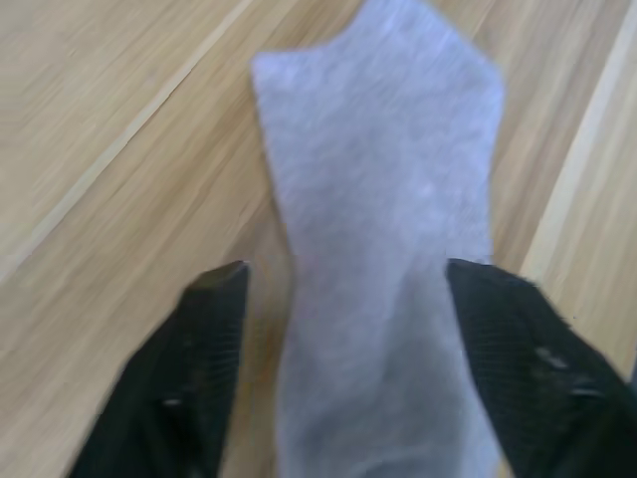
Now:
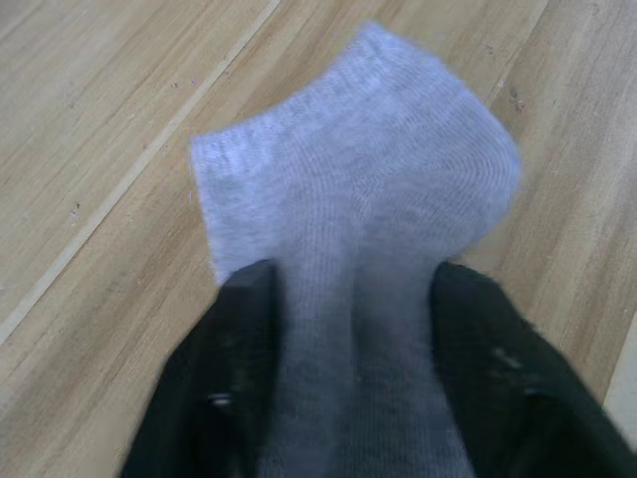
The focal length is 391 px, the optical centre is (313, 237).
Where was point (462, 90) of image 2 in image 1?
[457, 31]
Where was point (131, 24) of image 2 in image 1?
out of view
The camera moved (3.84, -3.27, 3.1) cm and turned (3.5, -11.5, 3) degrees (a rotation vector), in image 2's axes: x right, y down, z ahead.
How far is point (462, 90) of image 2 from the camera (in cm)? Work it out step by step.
Same point in image 1: (457, 31)
Lens distortion: small
Corrected for the turn = (457, 31) rotated by (-3.5, 11.5, -3) degrees = (536, 33)
Parallax in x = 536 − 462 = 74 px
Pixels from centre = 536 − 313 = 223 px
Depth = (focal length × move right − pixels from centre × move ahead) ÷ parallax = (391 × 3.84 − 223 × 3.1) ÷ 74 = (1501.44 − 691.3) ÷ 74 = 810.14 ÷ 74 = 10.9 cm
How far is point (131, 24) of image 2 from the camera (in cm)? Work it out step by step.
Same point in image 1: out of view, so can't triangulate
Depth ≈ 15.1 cm
